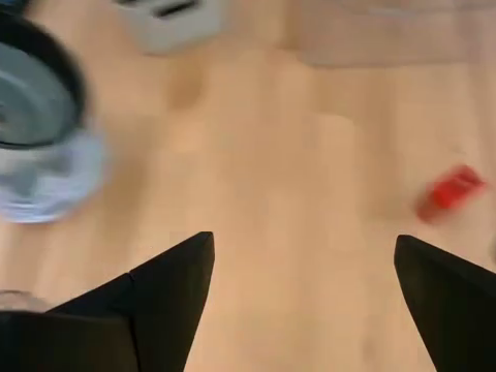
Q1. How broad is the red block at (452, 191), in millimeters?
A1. 32mm

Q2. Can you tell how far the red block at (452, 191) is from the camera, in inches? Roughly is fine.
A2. 12in

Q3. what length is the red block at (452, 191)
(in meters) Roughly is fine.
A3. 0.07m

